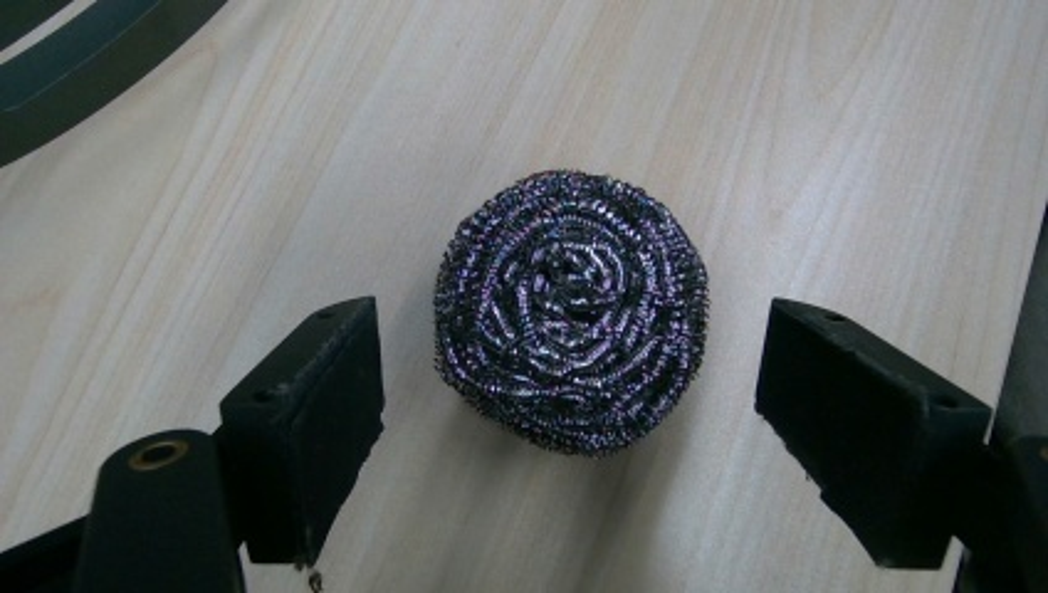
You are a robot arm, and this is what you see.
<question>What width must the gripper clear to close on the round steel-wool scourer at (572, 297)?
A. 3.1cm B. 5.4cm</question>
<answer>B.</answer>
